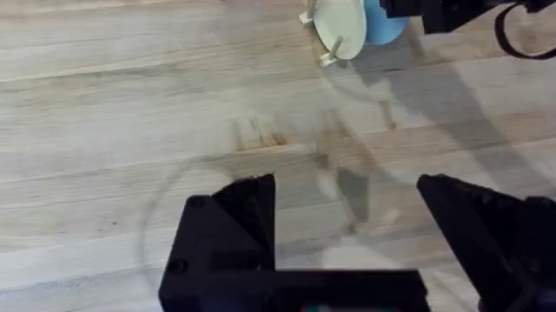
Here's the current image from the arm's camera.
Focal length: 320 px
<question>Is the rack @ [328, 59] more than 0.9 meters from where the picture was taken? Yes or no?</question>
<answer>no</answer>
<question>Can you tell how far point [228, 100] is from the camera in meters? No need to be exact.</question>
<answer>0.46</answer>
<question>How far is point [207, 50] from me, looking through this camera in meters? No need to be exact.</question>
<answer>0.46</answer>
<question>Which of point [410, 24] and point [29, 278] is the camera farther from?</question>
<answer>point [410, 24]</answer>
